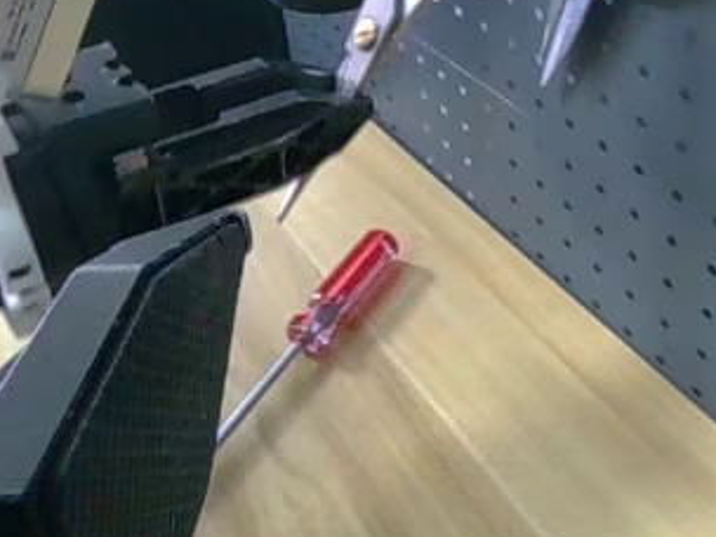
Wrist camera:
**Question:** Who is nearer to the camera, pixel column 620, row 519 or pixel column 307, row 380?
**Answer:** pixel column 620, row 519

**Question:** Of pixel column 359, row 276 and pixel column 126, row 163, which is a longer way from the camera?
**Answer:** pixel column 359, row 276

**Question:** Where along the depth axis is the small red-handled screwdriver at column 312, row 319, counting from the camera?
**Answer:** roughly 46.7 centimeters

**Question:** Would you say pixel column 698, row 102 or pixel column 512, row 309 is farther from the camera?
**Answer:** pixel column 512, row 309

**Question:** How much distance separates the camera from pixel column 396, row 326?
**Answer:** roughly 47.1 centimeters

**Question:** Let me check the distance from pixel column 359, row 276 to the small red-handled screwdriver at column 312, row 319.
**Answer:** roughly 3.7 centimeters

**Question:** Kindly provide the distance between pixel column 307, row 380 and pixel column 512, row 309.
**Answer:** roughly 10.8 centimeters

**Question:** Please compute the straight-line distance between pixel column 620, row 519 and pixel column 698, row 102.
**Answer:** roughly 16.7 centimeters

